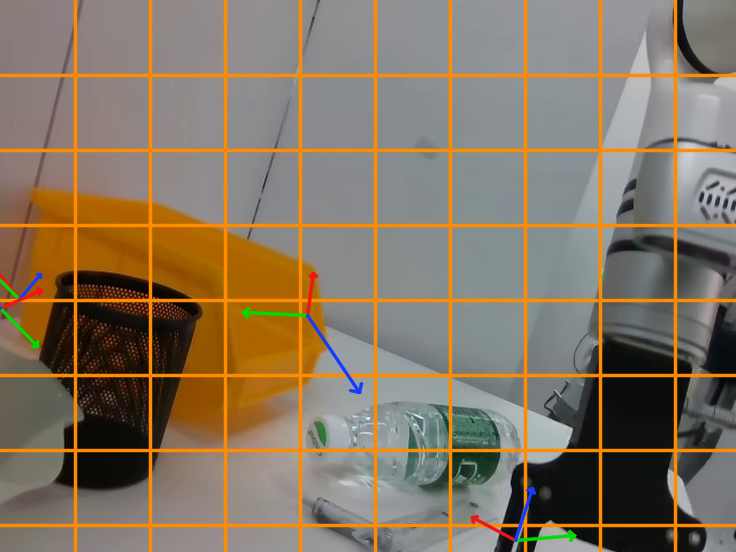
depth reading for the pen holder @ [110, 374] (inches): 15
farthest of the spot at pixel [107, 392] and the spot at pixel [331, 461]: spot at pixel [331, 461]
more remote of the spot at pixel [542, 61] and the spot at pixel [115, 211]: spot at pixel [542, 61]
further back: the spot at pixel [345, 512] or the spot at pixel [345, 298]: spot at pixel [345, 298]
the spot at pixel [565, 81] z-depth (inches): 33
